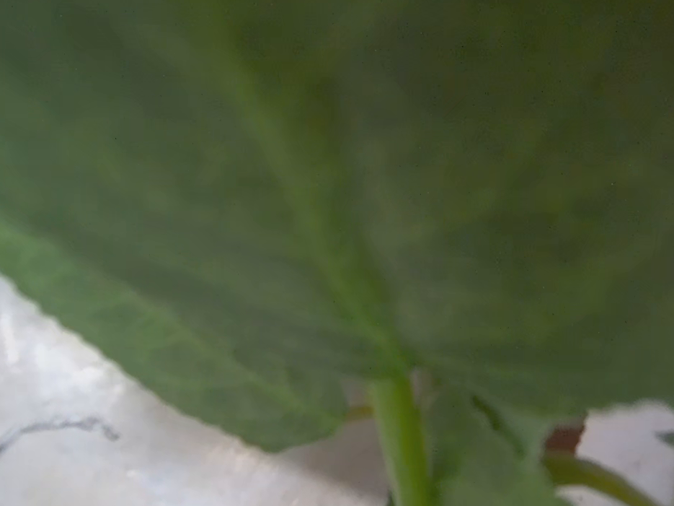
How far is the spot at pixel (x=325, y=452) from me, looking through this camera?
It's 0.086 meters away.
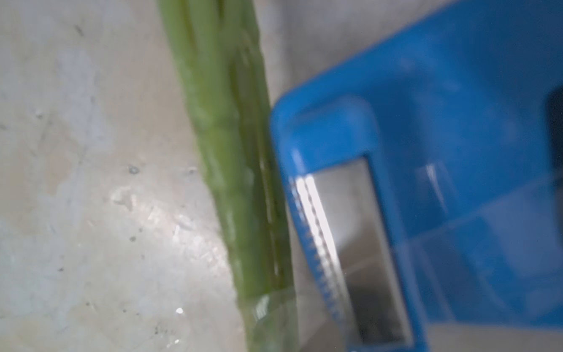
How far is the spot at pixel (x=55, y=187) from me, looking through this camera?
It's 0.091 meters away.
